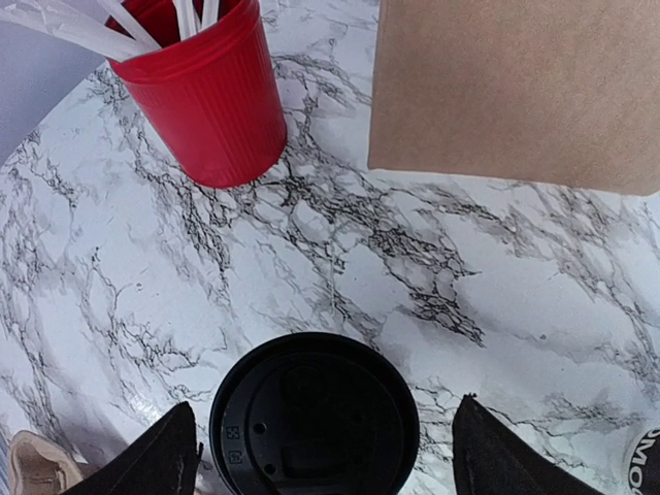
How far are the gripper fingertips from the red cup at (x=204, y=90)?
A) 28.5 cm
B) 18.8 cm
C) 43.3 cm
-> B
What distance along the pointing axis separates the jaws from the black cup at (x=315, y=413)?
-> 2.3 cm
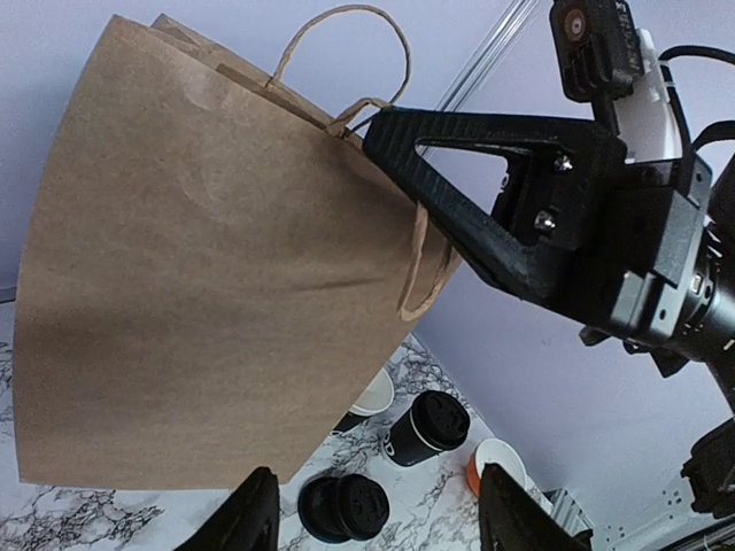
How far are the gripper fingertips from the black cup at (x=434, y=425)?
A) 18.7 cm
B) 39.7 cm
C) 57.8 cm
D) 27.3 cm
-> B
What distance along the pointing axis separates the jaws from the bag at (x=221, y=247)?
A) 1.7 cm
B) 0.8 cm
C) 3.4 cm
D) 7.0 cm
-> D
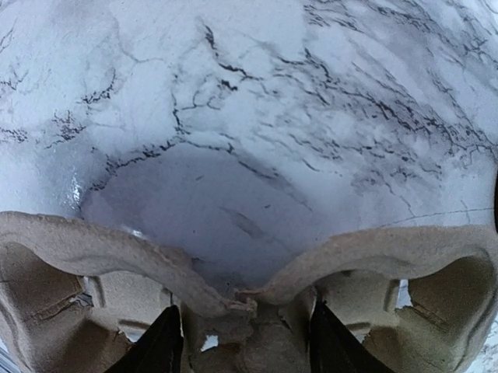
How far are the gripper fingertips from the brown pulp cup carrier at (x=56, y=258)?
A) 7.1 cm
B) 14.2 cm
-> A
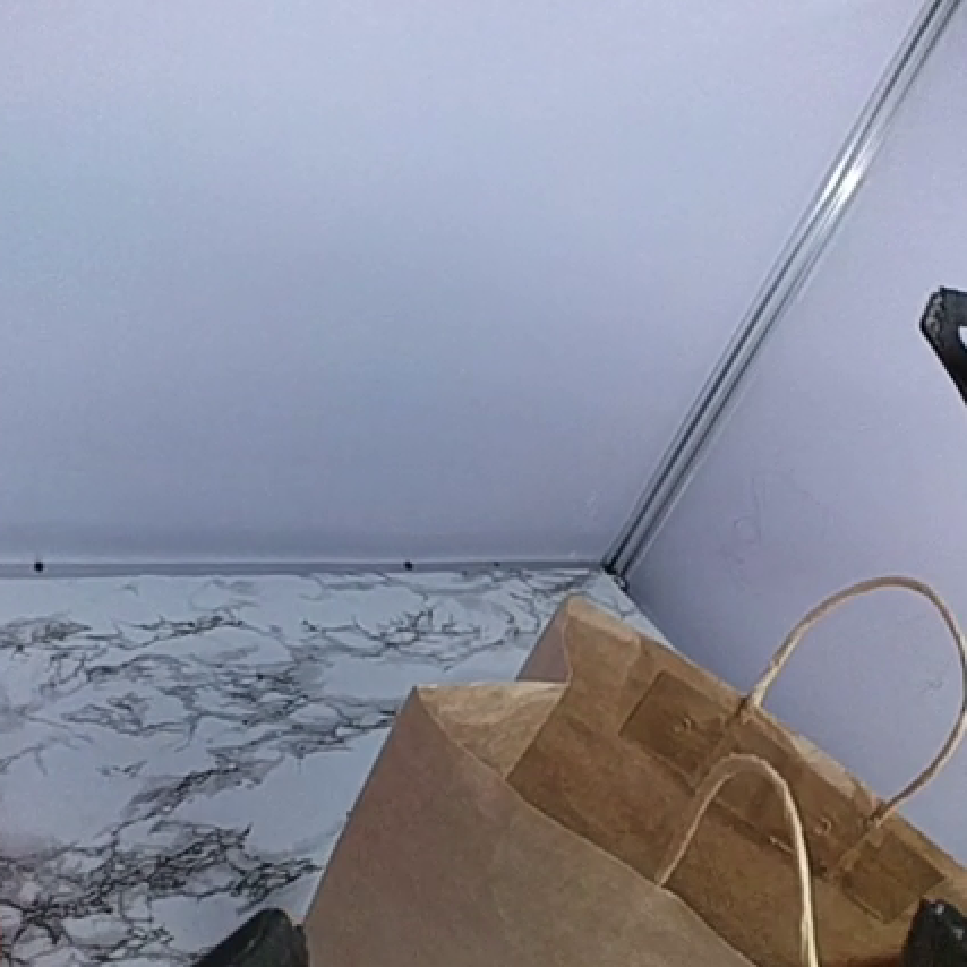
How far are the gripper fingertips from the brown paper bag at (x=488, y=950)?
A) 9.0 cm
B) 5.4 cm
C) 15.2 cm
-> C
